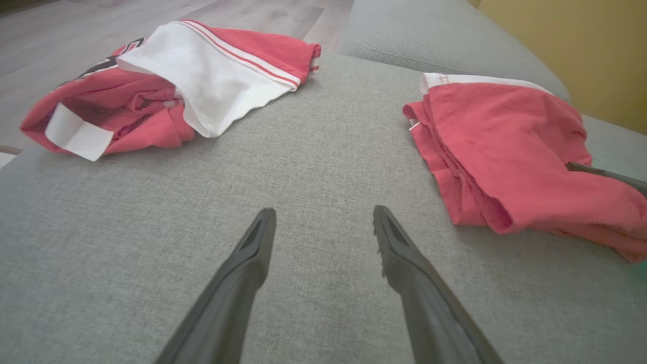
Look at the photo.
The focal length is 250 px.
Query: The garment at 180,82 — how long is it?
Result: Around 22.2 cm
Query: Range to the garment at 180,82?
Result: Around 17.0 cm
